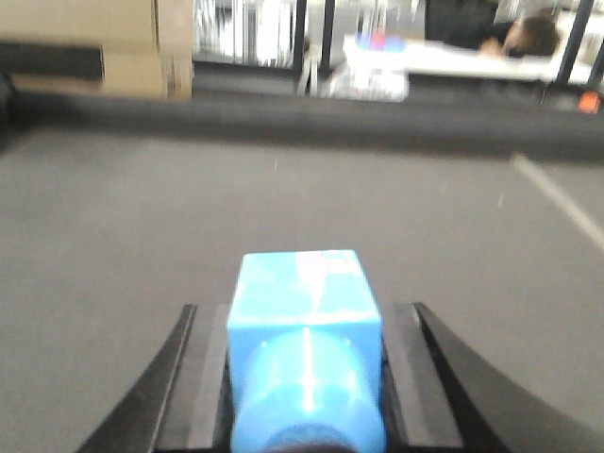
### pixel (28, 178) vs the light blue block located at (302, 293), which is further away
pixel (28, 178)

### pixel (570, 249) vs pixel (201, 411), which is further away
pixel (570, 249)

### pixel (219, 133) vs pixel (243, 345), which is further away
pixel (219, 133)

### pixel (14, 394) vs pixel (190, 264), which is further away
pixel (190, 264)

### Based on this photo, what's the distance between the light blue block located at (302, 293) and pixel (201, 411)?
32 millimeters

